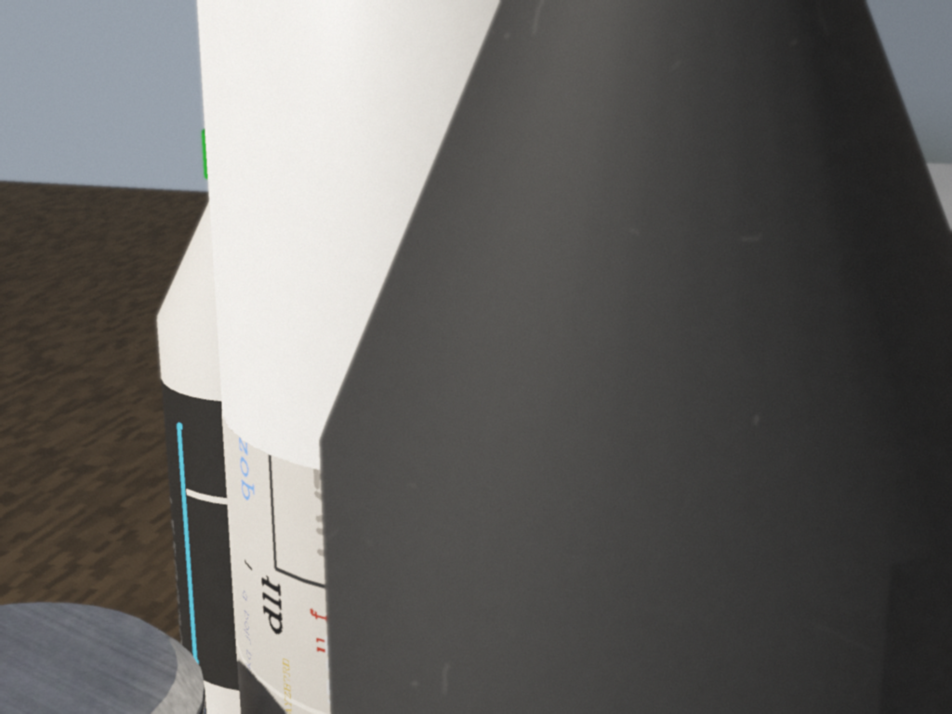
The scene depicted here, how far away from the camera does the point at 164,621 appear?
2233mm

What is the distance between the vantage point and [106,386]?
10.862ft

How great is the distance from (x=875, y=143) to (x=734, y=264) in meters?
0.020

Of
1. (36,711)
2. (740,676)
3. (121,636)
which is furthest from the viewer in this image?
(121,636)

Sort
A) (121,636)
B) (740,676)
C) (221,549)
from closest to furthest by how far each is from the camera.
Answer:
(740,676) < (121,636) < (221,549)

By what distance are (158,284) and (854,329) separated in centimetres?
415.1

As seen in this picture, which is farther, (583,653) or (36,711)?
(36,711)

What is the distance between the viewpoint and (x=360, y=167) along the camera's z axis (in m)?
0.224

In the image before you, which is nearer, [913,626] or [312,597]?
[913,626]

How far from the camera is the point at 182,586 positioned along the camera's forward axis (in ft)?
1.511

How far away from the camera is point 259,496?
0.835 feet

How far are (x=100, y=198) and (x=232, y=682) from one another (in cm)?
512.2

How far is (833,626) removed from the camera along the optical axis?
13.3cm

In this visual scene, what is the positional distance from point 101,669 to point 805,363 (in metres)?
0.154

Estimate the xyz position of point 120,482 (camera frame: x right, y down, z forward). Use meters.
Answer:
(-0.645, 0.227, 2.767)

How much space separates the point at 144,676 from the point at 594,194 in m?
0.143

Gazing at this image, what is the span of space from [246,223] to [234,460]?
0.146 ft

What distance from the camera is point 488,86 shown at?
0.482ft

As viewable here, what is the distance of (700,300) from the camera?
0.437 feet

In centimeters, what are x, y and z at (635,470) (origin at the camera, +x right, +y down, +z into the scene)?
(1.4, 1.0, 13.2)

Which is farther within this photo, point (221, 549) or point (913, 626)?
point (221, 549)

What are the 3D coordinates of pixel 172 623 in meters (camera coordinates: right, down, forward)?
(-0.443, 0.389, 2.227)

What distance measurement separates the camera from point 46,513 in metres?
2.629
